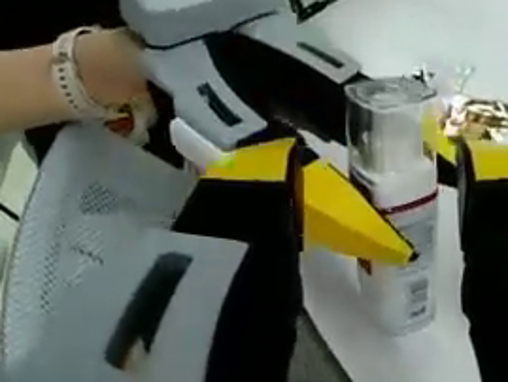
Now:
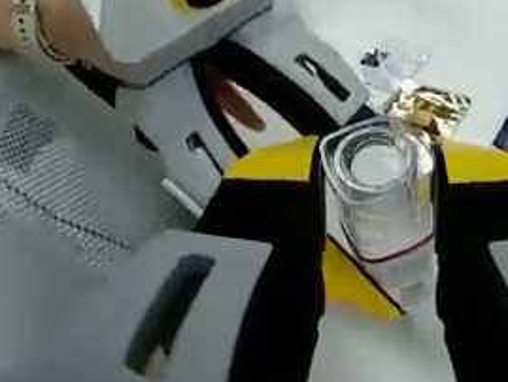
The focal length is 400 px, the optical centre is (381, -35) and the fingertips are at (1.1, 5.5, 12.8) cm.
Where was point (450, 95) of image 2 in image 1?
[498, 104]
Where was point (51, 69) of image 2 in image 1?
[111, 140]
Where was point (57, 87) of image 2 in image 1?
[125, 158]
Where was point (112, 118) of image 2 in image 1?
[177, 176]
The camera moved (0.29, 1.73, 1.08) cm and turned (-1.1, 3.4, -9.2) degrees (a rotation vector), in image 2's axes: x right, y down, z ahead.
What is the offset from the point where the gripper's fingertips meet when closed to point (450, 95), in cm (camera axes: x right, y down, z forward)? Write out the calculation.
In image 1: (498, 104)
Lens distortion: too large to triangulate
Depth ≈ 31.7 cm
Right of the camera ≈ 5.7 cm
Down from the camera ≈ 10.8 cm
Offset = (right, down, depth) - fingertips = (5.7, 10.8, 31.7) - (1.1, 5.5, 12.8) = (4.6, 5.3, 18.9) cm
Between the fingers? no
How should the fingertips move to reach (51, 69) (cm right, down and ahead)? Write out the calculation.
In image 1: (111, 140)
Lens distortion: too large to triangulate
Depth ≈ 21.1 cm
Right of the camera ≈ -24.1 cm
Down from the camera ≈ 7.6 cm
Offset = (right, down, depth) - fingertips = (-24.1, 7.6, 21.1) - (1.1, 5.5, 12.8) = (-25.2, 2.1, 8.3) cm
Between the fingers? no
